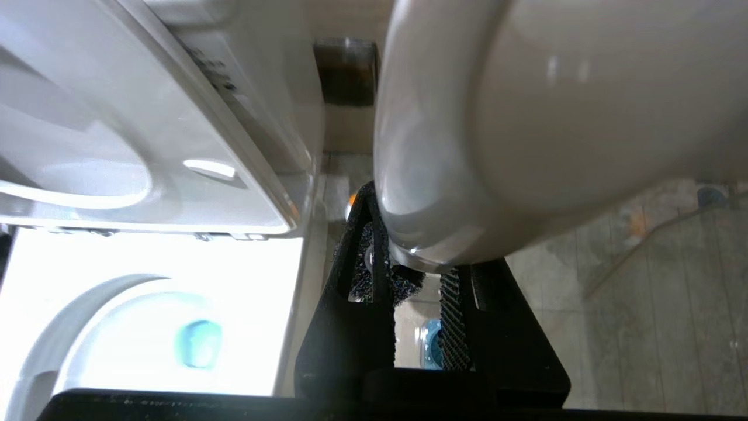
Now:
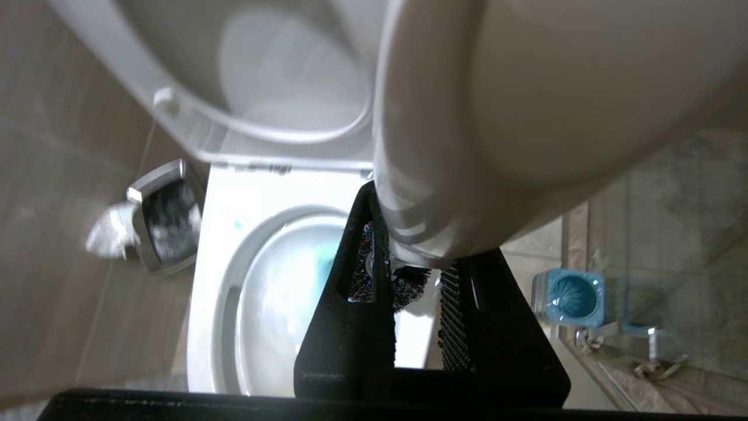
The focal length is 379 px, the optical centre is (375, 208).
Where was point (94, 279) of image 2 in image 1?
out of view
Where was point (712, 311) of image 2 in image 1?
[590, 349]
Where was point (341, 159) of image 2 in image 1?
[160, 224]
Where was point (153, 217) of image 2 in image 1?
out of view
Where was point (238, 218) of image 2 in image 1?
[49, 293]
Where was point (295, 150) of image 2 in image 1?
[104, 215]
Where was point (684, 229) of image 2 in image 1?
[561, 268]
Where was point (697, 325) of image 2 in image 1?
[578, 365]
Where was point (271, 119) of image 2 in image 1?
[61, 182]
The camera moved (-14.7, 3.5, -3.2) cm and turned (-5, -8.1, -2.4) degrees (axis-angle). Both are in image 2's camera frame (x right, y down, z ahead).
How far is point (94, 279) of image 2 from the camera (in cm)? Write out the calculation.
In image 1: out of view, so can't triangulate
Depth ≈ 76.3 cm
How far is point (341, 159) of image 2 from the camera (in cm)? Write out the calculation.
In image 1: (160, 224)
Lens distortion: small
With the camera's turn undone = (160, 224) rotated by (5, 8.1, 2.4) degrees = (226, 184)
Parallax in x = 226 − 341 = -115 px
Pixels from centre = 226 − 375 = -149 px
Depth = (focal length × move right − pixels from centre × move ahead) ÷ parallax = (379 × (-14.7) − (-149) × (-3.2)) ÷ (-115) = (-5571.3 − 476.8) ÷ (-115) = -6048.1 ÷ (-115) = 52.6 cm
